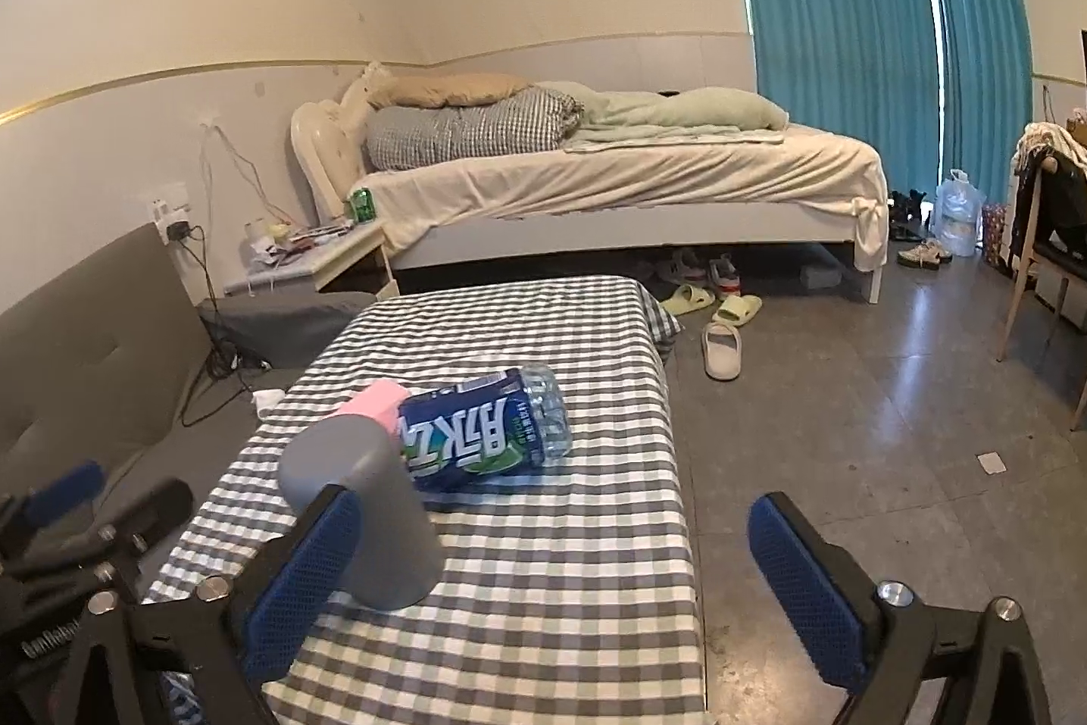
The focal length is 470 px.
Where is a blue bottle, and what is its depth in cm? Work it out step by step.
Pixel: (501, 423)
Edges: (471, 380), (495, 473)
Apparent size = sqrt((495 - 471)**2 + (473 - 380)**2) = 96 px
Actual size ~ 6.4 cm
Distance from the camera = focal length * actual size / apparent size = 470 * 6.4 / 96 = 31.3 cm
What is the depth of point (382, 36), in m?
1.99
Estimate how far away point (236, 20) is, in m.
1.02
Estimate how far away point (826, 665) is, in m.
0.06
